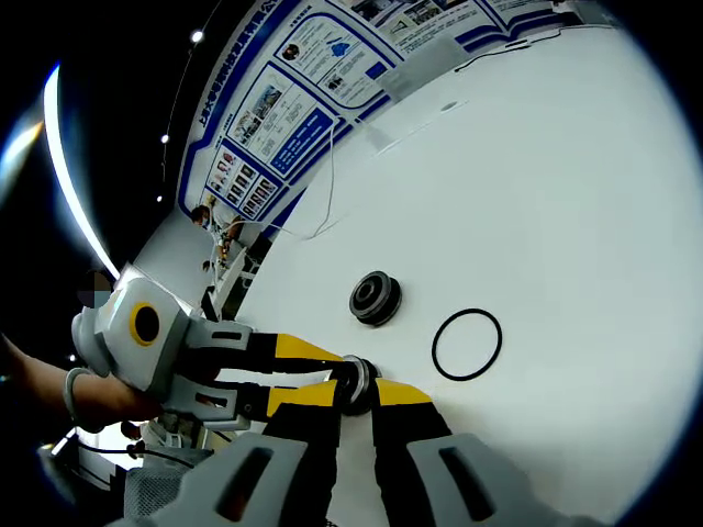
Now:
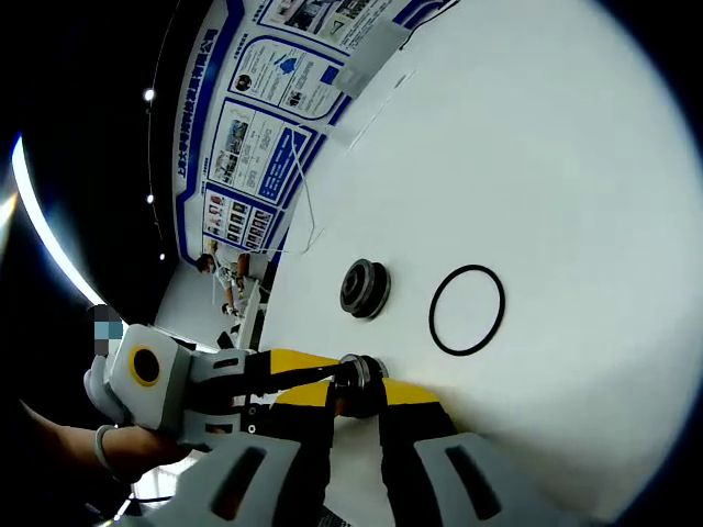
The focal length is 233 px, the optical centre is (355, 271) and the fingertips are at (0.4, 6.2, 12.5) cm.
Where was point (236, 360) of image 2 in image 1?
[239, 335]
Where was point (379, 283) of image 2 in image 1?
[392, 299]
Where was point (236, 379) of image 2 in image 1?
[236, 354]
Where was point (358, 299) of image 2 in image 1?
[370, 308]
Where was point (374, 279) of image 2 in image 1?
[389, 294]
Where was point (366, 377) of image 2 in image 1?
[366, 380]
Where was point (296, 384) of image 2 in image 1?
[299, 372]
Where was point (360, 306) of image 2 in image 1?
[370, 315]
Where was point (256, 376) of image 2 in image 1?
[258, 355]
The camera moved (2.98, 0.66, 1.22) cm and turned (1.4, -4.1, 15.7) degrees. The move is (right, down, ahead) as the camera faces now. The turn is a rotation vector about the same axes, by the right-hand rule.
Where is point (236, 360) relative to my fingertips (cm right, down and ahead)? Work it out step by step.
Match in image 1: (239, 335)
Lens distortion: too large to triangulate
Depth by eye ≈ 15.0 cm
Right of the camera ≈ -9.0 cm
Down from the camera ≈ 6.7 cm
From the fingertips = (right, down, depth) - fingertips = (-9.0, 6.7, 15.0) - (0.4, 6.2, 12.5) = (-9.4, 0.5, 2.5) cm
Between the fingers? no
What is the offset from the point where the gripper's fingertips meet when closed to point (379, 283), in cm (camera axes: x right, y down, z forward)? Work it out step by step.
Match in image 1: (392, 299)
Lens distortion: small
Corrected for the turn = (392, 299) rotated by (-1.4, 4.1, -15.7) degrees = (416, 292)
Parallax in x = 416 - 379 = 37 px
Pixels from centre = 416 - 355 = 61 px
Depth = (focal length × move right - pixels from centre × move ahead) / parallax = (233 × 2.98 - 61 × 1.22) / 37 = (694.34 - 74.42) / 37 = 619.92 / 37 = 16.8 cm
Right of the camera = (x - centre x) × depth / focal length = (379 - 355) × 16.8 / 233 = 1.7 cm
Down from the camera = (y - centre y) × depth / focal length = (283 - 271) × 16.8 / 233 = 0.9 cm
From the fingertips = (right, down, depth) - fingertips = (1.7, 0.9, 16.8) - (0.4, 6.2, 12.5) = (1.3, -5.3, 4.3) cm
Between the fingers? no
